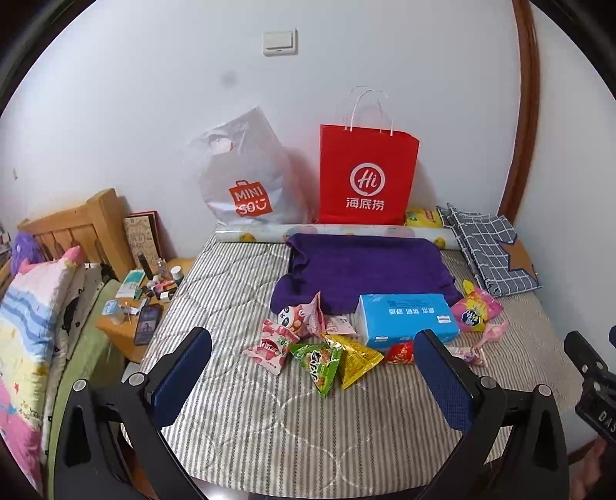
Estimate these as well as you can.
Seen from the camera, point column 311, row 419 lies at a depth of 0.260 m.
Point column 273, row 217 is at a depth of 0.560 m.
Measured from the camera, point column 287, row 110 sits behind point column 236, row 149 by 0.110 m.
